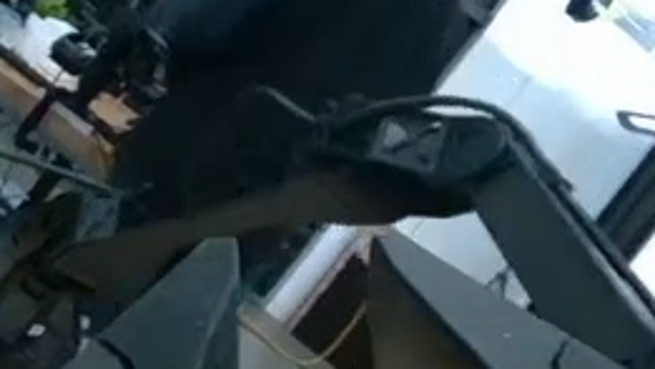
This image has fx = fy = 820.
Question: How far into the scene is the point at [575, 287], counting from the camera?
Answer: About 14.7 inches from the camera.

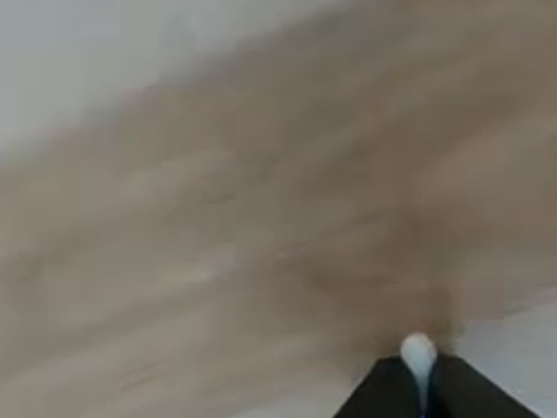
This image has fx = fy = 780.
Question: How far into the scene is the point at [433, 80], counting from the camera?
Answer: About 3.6 inches from the camera.

